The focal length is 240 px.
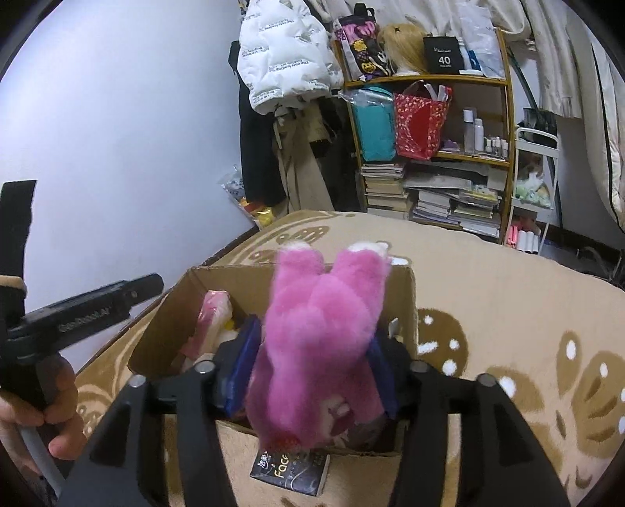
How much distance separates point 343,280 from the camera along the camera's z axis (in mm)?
103

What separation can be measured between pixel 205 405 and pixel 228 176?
1261mm

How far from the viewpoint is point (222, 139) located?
1.09 m

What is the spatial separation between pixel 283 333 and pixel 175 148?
120.1cm

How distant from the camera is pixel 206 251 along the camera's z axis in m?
1.24

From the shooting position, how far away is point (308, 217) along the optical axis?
0.59 meters

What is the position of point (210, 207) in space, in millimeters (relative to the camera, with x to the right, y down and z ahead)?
(-532, -269, 1172)

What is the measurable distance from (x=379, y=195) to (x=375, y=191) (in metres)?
0.03

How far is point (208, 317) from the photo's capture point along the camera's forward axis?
0.25m

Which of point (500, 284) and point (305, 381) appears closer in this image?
point (305, 381)

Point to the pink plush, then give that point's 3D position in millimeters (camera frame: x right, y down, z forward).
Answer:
[324, 335], at (5, 28, 86)

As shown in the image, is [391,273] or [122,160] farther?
[122,160]

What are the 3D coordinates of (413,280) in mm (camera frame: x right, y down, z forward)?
(78, 16, 173)

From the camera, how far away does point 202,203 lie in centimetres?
112.7

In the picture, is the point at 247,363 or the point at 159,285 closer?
the point at 247,363

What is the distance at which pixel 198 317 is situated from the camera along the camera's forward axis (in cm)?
26.3

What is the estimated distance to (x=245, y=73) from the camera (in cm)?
64.7

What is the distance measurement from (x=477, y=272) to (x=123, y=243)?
1268 mm
